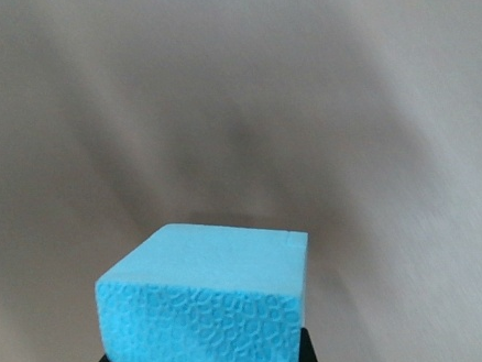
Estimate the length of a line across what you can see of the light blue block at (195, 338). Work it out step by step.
Physical span ≈ 5.8 cm
Endpoints: (102, 338), (298, 338)
Span in the image = 298 − 102 = 196 px
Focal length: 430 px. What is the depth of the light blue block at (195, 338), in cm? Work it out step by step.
Distance = focal length × physical span / span in the image = 430 × 5.8 / 196 = 12.7 cm
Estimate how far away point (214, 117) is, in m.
0.211
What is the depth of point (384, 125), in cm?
19.3
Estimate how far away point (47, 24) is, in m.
0.227
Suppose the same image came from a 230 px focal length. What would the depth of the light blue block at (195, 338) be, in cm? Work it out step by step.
Distance = focal length × physical span / span in the image = 230 × 5.8 / 196 = 6.8 cm
